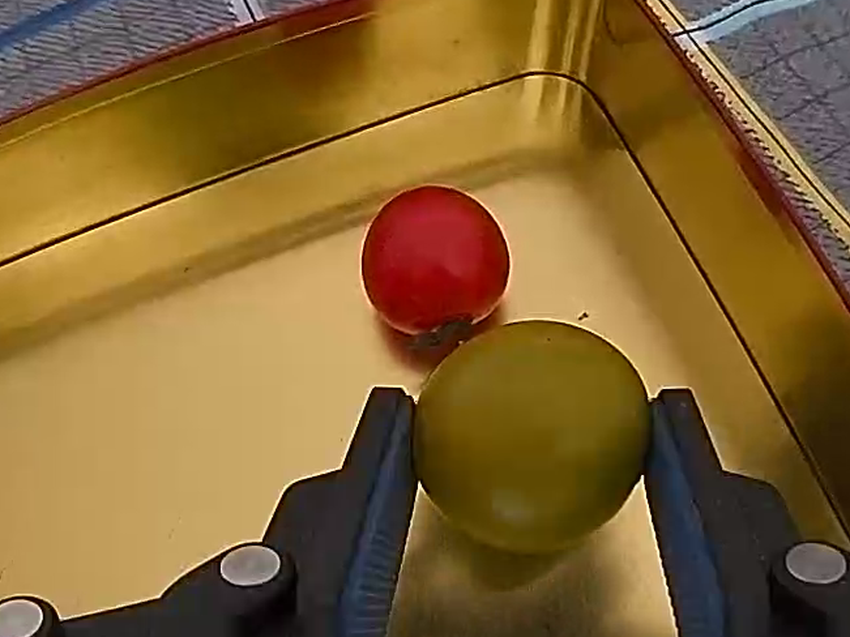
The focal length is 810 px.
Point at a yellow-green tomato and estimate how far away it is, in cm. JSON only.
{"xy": [530, 436], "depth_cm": 11.1}
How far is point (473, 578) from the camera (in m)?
0.151
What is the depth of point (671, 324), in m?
0.180
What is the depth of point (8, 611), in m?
0.063
